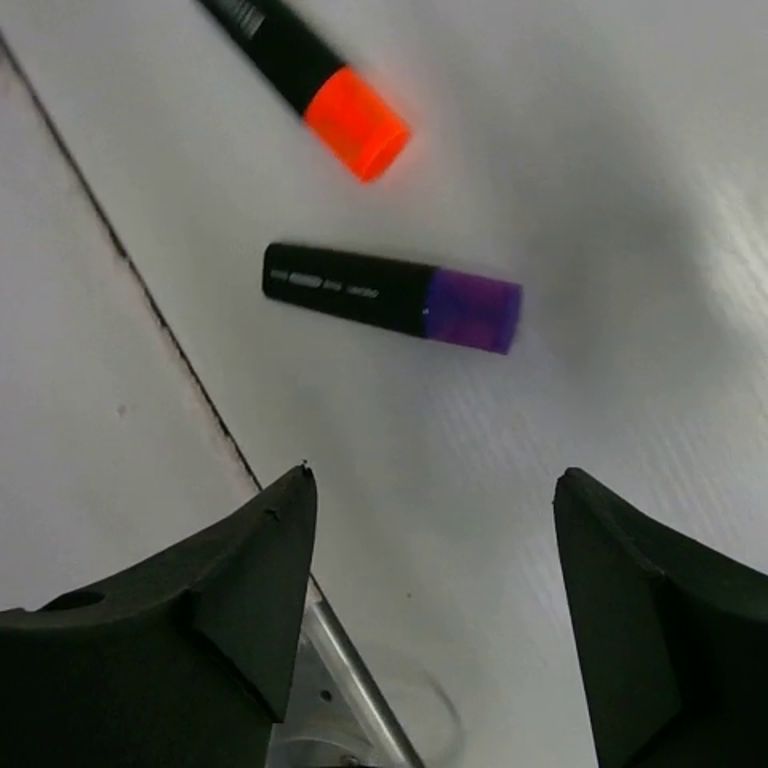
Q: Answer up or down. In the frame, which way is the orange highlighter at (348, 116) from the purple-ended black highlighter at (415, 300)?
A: up
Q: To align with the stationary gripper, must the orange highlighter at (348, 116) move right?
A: yes
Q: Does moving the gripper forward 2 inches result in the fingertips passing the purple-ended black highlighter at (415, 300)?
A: no
